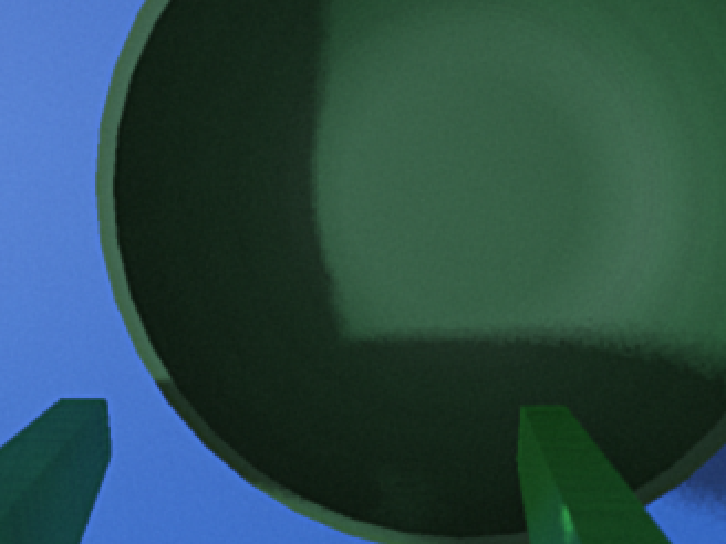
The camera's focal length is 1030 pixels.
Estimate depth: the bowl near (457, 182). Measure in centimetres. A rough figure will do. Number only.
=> 18
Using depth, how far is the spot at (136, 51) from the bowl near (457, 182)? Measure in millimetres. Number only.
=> 57
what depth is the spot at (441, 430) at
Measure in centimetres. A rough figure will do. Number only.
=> 18
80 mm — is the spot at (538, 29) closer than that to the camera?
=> no
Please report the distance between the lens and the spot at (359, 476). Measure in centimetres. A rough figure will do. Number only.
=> 17
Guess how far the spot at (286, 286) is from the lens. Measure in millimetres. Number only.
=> 184
